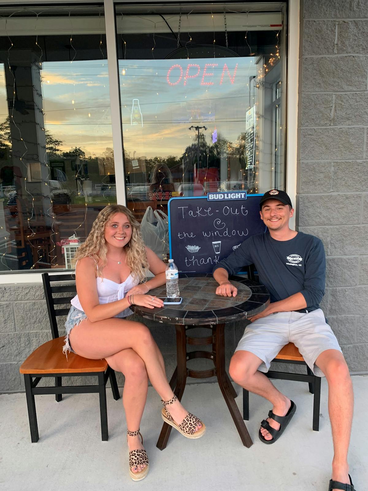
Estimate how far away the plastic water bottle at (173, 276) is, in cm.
188.1
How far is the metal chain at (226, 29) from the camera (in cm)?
290.6
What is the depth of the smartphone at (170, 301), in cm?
181.2
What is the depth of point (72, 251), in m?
3.068
